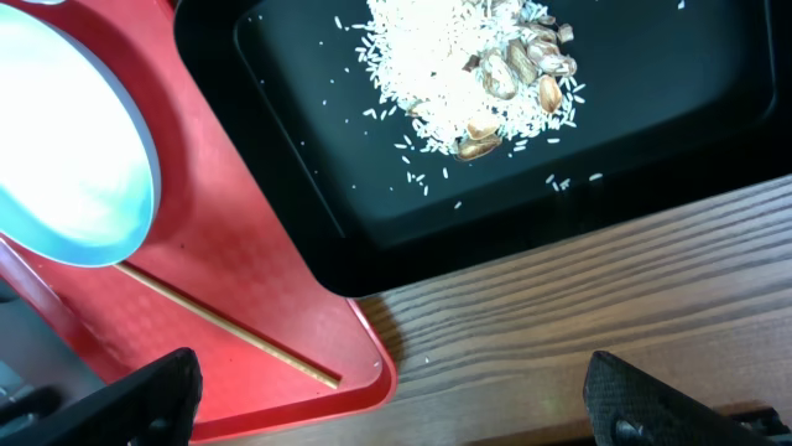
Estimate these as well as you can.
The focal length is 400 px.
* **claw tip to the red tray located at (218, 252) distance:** 0.25 meters
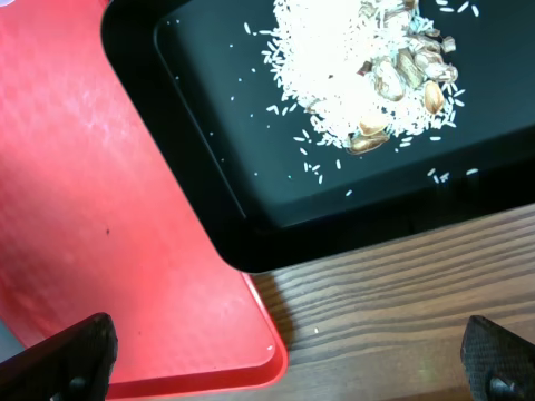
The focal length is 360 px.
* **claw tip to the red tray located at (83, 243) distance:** 0.30 meters
